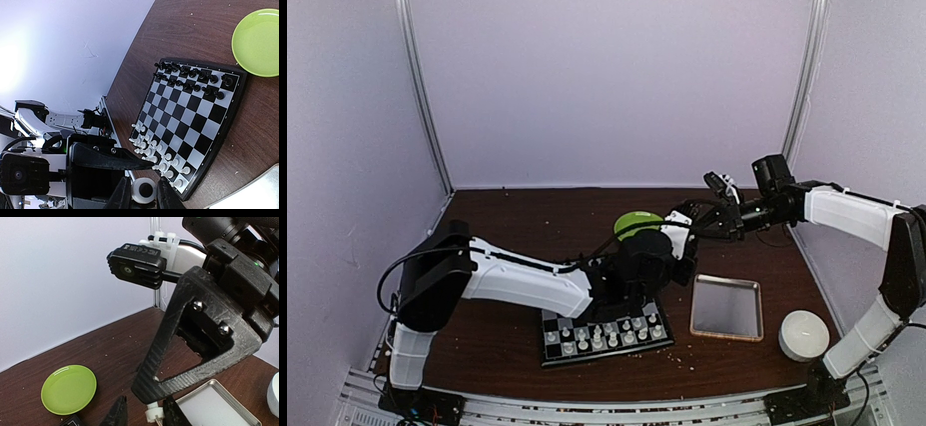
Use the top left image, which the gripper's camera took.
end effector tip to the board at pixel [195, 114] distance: 9 inches.
